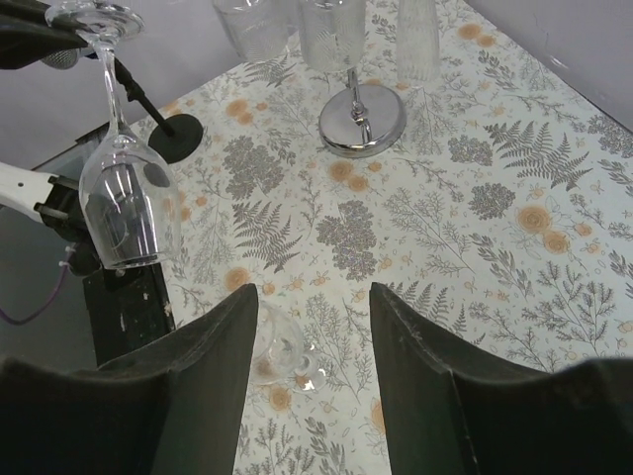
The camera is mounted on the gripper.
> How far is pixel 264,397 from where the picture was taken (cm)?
~50.5 cm.
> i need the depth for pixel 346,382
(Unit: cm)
~48.6 cm.
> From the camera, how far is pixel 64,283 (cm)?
~68.4 cm.
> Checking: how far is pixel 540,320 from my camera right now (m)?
~0.459 m.
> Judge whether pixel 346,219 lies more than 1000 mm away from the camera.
No.
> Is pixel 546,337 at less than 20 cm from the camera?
No.
